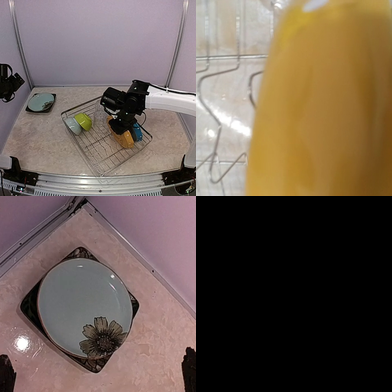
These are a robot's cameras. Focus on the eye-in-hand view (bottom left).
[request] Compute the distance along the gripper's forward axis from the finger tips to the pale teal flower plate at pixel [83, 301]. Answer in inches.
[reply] 9.9 in
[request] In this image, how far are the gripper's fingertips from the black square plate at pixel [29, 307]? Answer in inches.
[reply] 10.1 in
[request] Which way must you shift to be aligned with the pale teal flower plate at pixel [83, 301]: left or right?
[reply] left
